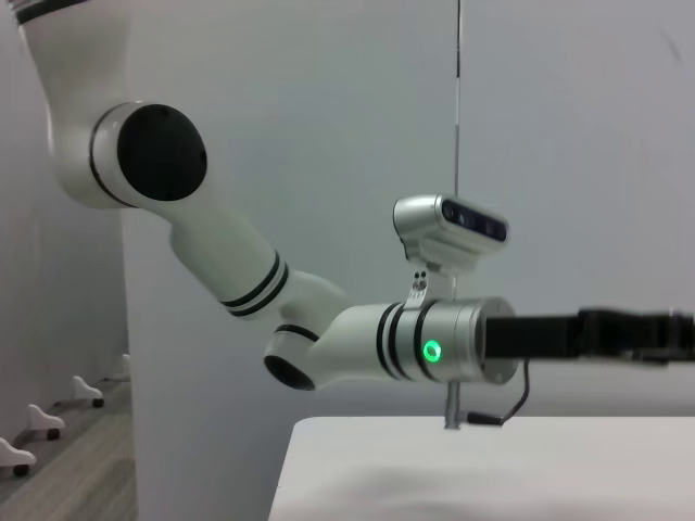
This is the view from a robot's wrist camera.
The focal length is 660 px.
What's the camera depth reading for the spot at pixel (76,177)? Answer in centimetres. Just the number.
43.2

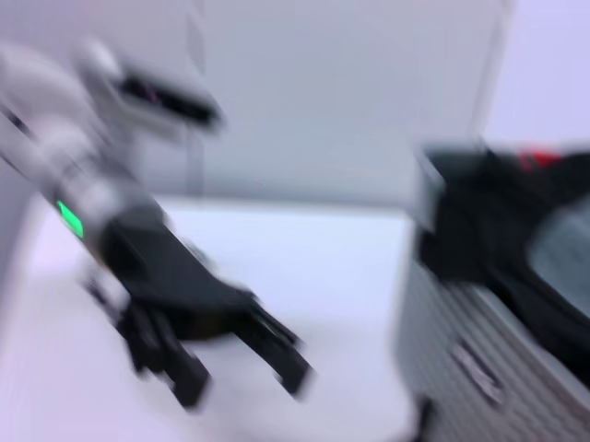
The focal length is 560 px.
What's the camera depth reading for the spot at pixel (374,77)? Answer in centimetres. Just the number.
76.8

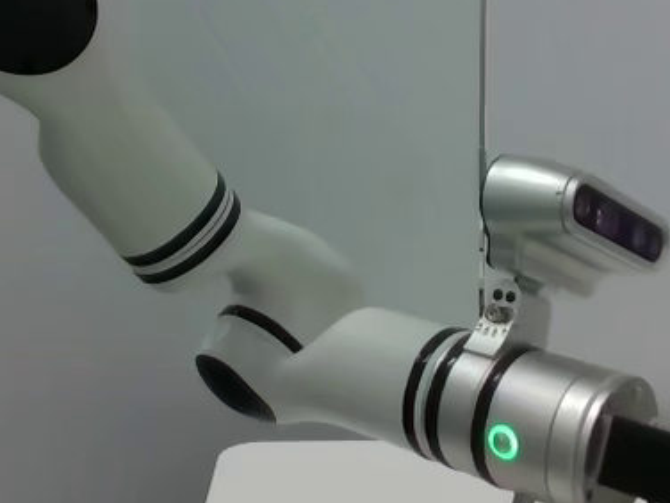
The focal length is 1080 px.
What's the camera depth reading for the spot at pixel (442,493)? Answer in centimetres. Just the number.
68.5

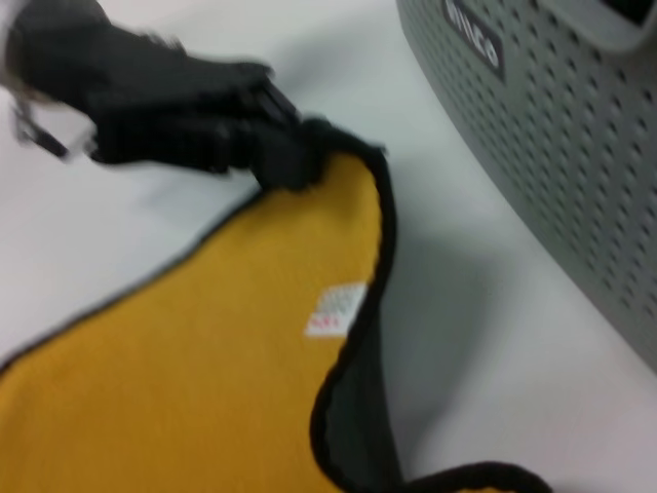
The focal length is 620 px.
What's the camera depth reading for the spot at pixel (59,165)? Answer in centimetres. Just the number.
42.5

